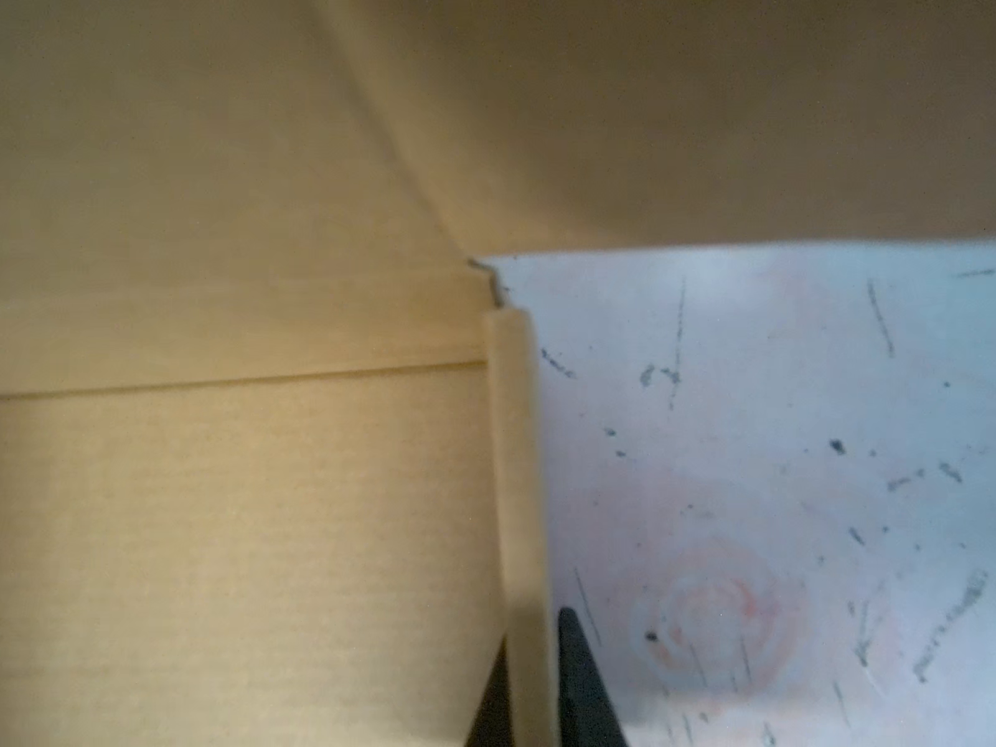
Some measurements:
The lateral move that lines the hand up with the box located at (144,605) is 9.4 centimetres left.
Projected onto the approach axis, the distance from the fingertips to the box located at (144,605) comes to 0.8 centimetres.
